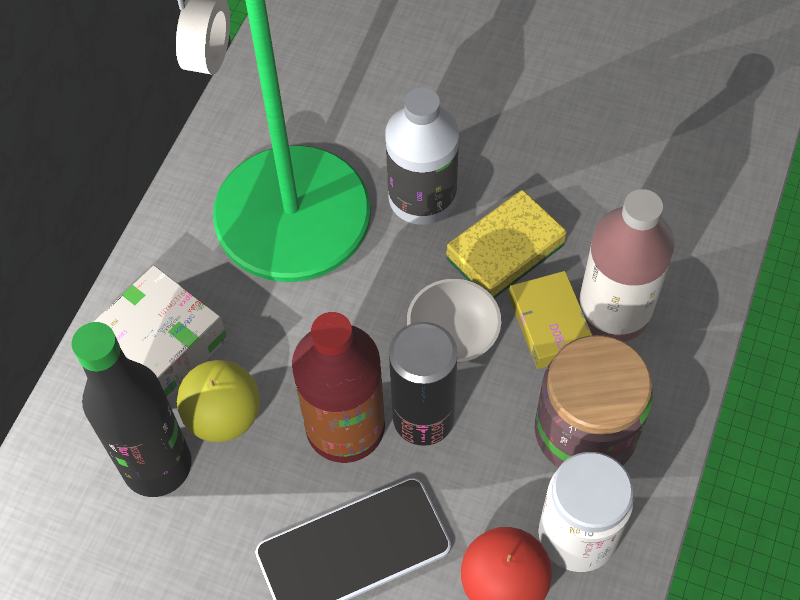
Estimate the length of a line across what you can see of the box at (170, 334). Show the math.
Real size ≈ 9.1 cm
Endpoints: (126, 290), (199, 363)
Size in pixels = √((199 - 126)² + (363 - 290)²) = 103 px
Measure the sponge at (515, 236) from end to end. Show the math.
Real size ≈ 9.8 cm
Endpoints: (464, 276), (547, 212)
Size in pixels = √((547 - 464)² + (276 - 212)²) = 105 px
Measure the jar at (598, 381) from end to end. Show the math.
Real size ≈ 9.3 cm
Endpoints: (585, 451), (607, 336)
Size in pixels = √((607 - 585)² + (451 - 336)²) = 117 px
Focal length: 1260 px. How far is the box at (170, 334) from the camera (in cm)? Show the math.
Depth = focal length · real size / size in pixels = 1260 · 9.1 / 103 = 111.3 cm
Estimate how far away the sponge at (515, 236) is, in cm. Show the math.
Depth = focal length · real size / size in pixels = 1260 · 9.8 / 105 = 117.6 cm
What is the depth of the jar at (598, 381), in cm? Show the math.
Depth = focal length · real size / size in pixels = 1260 · 9.3 / 117 = 100.2 cm
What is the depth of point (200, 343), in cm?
108.6
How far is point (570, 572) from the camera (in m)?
1.02
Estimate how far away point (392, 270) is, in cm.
115.7
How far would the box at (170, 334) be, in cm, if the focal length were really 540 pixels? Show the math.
Depth = focal length · real size / size in pixels = 540 · 9.1 / 103 = 47.7 cm
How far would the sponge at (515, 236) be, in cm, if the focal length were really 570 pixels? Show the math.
Depth = focal length · real size / size in pixels = 570 · 9.8 / 105 = 53.2 cm
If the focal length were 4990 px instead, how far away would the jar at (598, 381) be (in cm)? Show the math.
Depth = focal length · real size / size in pixels = 4990 · 9.3 / 117 = 396.6 cm
